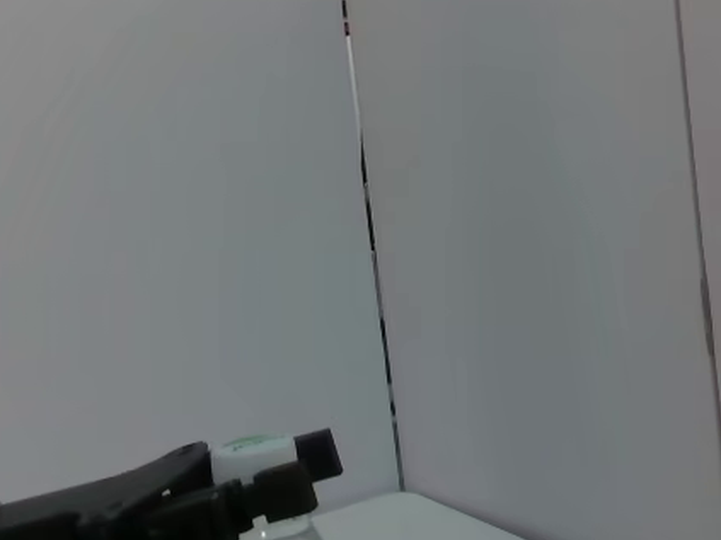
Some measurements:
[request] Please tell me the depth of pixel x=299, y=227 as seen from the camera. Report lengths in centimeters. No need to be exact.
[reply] 92 cm
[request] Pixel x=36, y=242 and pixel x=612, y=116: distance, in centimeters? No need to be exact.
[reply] 45 cm
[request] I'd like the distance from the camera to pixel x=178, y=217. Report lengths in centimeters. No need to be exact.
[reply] 87 cm
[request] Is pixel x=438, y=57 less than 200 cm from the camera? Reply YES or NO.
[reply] YES
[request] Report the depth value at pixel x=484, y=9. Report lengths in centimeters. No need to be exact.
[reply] 77 cm
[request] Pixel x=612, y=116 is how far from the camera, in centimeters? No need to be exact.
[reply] 67 cm
